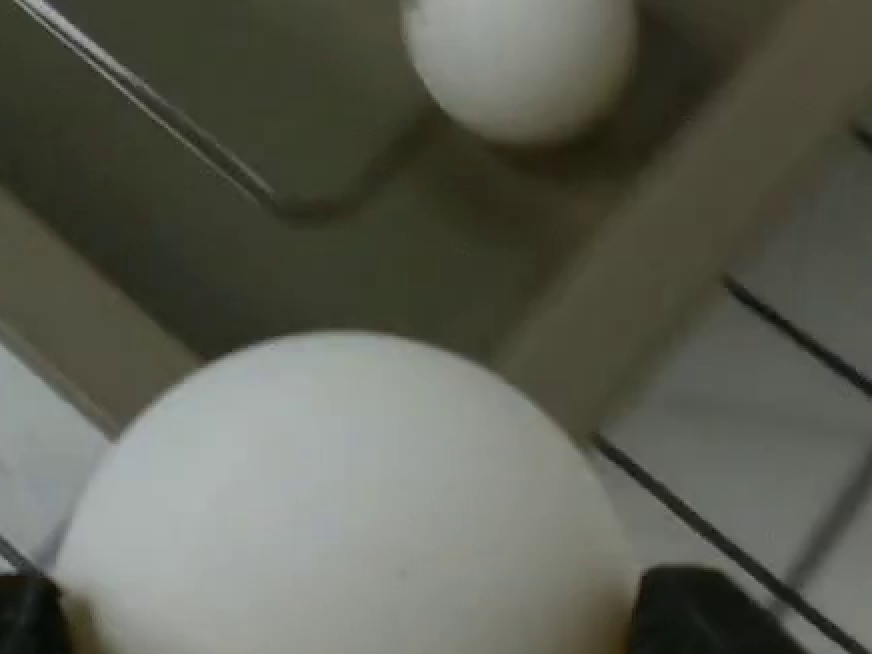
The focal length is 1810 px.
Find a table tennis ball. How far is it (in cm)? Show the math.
Pixel: (351, 575)
Endpoints: (73, 631), (625, 631)
Size in pixels = 625 - 73 = 552 px
Real size ≈ 3.4 cm
Distance = focal length * real size / size in pixels = 1810 * 3.4 / 552 = 11.1 cm
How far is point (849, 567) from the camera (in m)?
0.303
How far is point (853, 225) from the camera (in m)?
0.329
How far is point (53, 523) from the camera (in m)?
0.304
